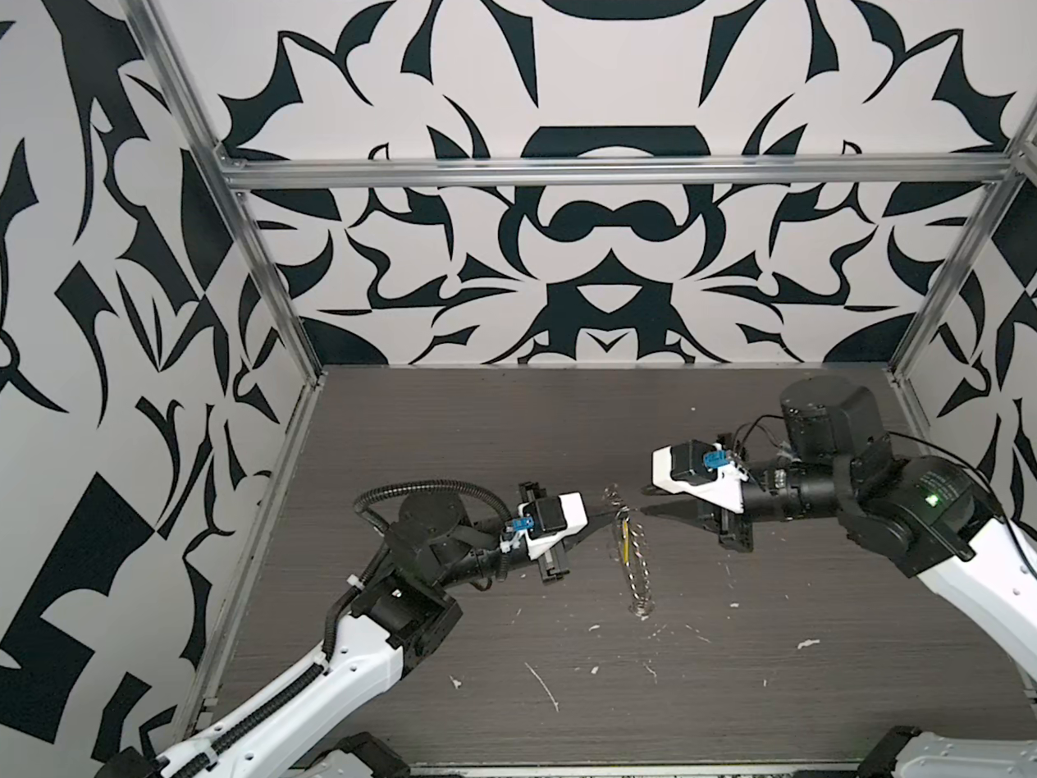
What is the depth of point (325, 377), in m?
1.25
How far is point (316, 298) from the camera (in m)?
1.13
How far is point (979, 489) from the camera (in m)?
0.46
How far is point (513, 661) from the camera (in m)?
0.87
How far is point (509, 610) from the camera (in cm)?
91.5
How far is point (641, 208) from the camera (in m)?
1.01
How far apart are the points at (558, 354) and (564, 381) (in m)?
0.06
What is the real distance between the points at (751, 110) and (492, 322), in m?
0.57
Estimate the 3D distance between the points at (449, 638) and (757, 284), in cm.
84.4
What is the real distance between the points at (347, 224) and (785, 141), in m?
0.70
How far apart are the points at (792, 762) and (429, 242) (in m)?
0.95
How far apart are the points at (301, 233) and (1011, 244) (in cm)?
116.2
